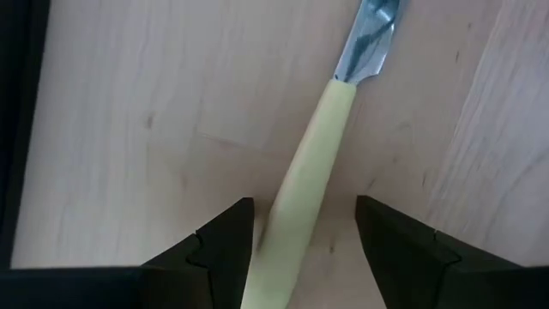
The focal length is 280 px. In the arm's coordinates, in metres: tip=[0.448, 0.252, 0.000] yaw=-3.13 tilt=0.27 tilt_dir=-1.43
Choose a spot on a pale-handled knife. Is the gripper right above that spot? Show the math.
Pale-handled knife: at (302, 179)
Going straight down, the gripper lands at: (302, 205)
Gap right in the image ≈ -0.001 m
Gap up in the image ≈ 0.010 m
Image right, in the arm's axes = (cos(yaw), sin(yaw)) = (cos(-3.13), sin(-3.13)) = (-1.000, -0.012)
Image up, in the arm's axes = (-sin(yaw), cos(yaw)) = (0.012, -1.000)
Move = gap right * image right + gap up * image up = -0.001 * (-1.000, -0.012) + 0.010 * (0.012, -1.000) = (0.001, -0.010) m
Target = tip + move = (0.448, 0.252) + (0.001, -0.010) = (0.449, 0.242) m
Length of the move = sqrt(0.001^2 + (-0.010)^2) = 0.010 m
Lined up (within 0.02 m)? 0.010 < 0.02, so yes
